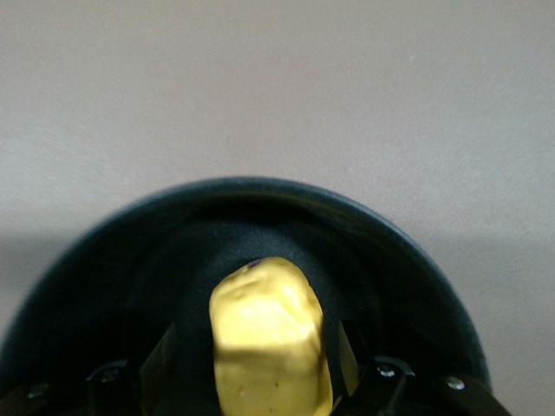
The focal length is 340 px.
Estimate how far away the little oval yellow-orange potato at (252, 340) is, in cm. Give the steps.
Actual span ≈ 5.2 cm
Opposite edges: (213, 344), (324, 334)
Span in pixels = sqrt((324 - 213)^2 + (344 - 334)^2) = 111 px
Distance = focal length * actual span / span in pixels = 340 * 5.2 / 111 = 15.9 cm
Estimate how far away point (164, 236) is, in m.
0.19
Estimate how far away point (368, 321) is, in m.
0.20
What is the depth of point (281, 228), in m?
0.20
